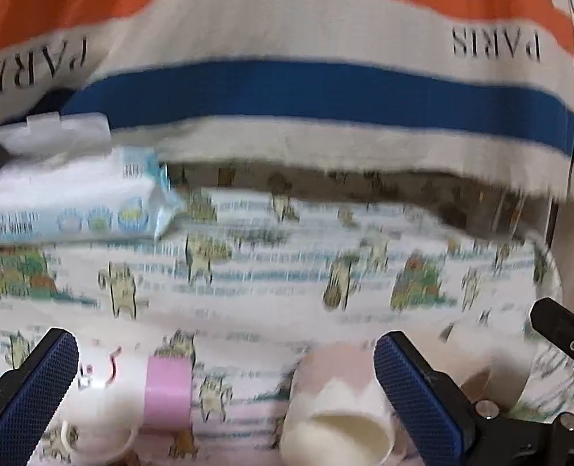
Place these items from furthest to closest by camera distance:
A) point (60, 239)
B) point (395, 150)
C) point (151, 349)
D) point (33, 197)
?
point (395, 150) > point (151, 349) > point (60, 239) > point (33, 197)

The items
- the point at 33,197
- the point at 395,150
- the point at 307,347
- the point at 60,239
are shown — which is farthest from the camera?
the point at 395,150

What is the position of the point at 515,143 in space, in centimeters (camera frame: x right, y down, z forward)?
(26.4, -9.7, 33.2)

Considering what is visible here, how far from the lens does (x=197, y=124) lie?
0.34m

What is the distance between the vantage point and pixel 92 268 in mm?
254

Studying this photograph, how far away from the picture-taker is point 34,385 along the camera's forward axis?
67mm

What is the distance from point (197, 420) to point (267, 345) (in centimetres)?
9.7

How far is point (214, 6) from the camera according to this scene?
0.27m

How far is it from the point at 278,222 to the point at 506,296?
1.175ft

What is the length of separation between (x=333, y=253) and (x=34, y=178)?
26.8 cm

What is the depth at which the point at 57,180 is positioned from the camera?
0.23 metres

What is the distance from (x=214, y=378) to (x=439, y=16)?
1.531ft

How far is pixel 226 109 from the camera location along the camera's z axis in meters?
0.33

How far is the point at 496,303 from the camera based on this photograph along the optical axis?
437 millimetres

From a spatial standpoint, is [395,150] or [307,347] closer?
[307,347]

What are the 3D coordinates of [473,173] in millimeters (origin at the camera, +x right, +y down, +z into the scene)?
(231, -70, 387)

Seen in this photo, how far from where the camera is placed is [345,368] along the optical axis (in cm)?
25.6

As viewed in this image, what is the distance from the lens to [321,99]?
333 mm

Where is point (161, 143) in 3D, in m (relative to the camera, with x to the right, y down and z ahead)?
(-0.126, -0.091, 0.335)

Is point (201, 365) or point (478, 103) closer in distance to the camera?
point (201, 365)

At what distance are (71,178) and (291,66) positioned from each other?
22.8 centimetres

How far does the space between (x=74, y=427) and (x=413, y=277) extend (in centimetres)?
35.4

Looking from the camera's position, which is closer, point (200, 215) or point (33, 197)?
point (33, 197)
